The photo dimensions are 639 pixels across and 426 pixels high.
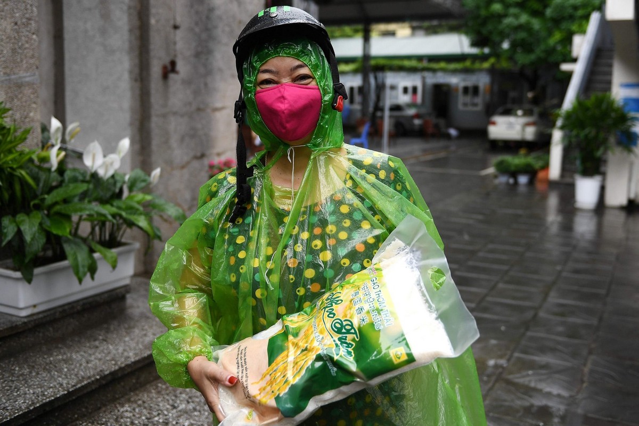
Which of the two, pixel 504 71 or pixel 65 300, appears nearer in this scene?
pixel 65 300

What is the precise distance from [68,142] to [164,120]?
3.17ft

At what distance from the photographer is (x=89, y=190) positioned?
352 centimetres

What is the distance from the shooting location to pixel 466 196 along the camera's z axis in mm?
11156

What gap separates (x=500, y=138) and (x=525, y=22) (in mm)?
3877

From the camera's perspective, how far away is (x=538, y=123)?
20.8 meters

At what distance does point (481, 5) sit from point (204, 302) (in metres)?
20.6

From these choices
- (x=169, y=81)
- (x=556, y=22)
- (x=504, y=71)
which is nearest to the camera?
(x=169, y=81)

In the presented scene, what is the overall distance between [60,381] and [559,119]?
9.68 meters

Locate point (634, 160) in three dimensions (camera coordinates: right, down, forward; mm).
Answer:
(5266, -886, 10211)

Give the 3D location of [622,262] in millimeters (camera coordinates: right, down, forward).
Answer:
(3350, 544, 6746)

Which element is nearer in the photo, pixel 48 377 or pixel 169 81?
pixel 48 377

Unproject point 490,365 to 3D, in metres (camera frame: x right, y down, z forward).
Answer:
(1.14, 1.01, 4.06)

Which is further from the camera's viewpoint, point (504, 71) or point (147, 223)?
point (504, 71)

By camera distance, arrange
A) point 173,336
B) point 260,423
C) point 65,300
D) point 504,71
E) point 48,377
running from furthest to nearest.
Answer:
point 504,71, point 65,300, point 48,377, point 173,336, point 260,423

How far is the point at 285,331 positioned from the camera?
143cm

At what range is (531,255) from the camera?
7.00 m

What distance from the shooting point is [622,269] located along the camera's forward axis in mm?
6465

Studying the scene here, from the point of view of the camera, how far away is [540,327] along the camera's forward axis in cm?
475

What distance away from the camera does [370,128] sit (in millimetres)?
21766

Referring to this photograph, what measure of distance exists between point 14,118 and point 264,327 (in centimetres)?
254

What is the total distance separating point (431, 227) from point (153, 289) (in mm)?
773

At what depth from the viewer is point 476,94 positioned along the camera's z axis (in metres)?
30.9
